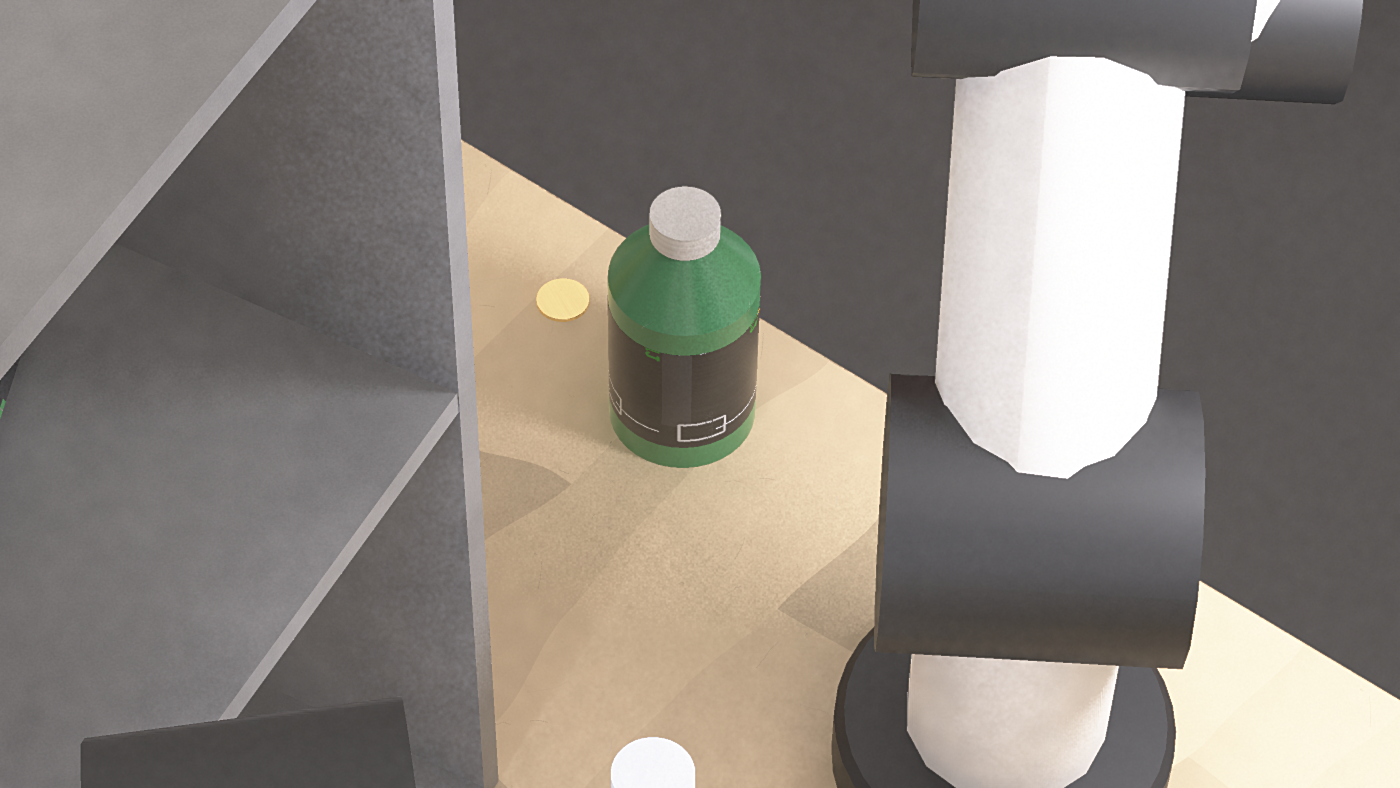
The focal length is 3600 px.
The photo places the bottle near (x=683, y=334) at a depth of 1.5 meters.
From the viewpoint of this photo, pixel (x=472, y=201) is 1.7 meters away.
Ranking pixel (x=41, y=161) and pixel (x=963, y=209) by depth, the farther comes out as pixel (x=963, y=209).
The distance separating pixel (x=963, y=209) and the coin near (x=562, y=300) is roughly 0.4 meters.
